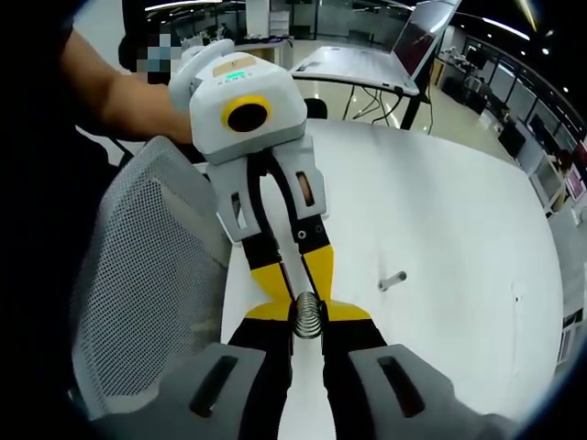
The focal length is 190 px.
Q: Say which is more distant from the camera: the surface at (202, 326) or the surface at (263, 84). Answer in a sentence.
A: I'd go with the surface at (202, 326).
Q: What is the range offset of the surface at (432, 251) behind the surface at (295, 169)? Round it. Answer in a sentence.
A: My estimate is 0.13 meters.
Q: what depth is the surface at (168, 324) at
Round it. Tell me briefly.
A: Close to 0.18 meters.
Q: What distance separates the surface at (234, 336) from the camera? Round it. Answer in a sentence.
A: The depth is 0.07 meters.
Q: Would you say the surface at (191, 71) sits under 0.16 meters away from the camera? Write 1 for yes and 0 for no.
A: 1
